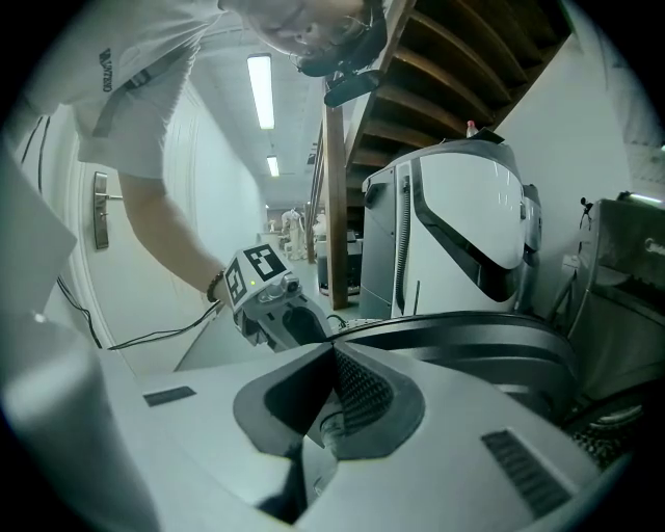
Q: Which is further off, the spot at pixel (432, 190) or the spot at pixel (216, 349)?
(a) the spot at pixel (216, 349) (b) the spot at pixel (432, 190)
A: a
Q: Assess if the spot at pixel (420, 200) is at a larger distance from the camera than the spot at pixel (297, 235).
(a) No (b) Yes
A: a
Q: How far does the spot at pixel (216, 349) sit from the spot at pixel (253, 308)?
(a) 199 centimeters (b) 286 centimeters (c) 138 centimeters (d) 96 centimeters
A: c
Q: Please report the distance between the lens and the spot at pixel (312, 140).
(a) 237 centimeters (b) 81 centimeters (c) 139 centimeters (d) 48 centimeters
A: a
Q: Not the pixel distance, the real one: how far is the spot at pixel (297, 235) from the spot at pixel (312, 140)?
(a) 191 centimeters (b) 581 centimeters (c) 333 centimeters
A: a
